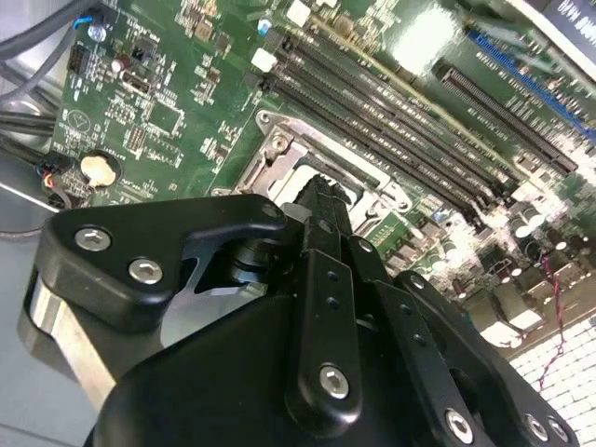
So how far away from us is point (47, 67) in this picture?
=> Approx. 145 millimeters.
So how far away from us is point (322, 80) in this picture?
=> Approx. 177 millimeters.
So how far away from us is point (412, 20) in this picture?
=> Approx. 162 millimeters.
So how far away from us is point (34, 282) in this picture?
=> Approx. 72 millimeters.
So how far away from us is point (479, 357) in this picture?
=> Approx. 94 millimeters.
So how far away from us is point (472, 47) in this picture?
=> Approx. 166 millimeters.
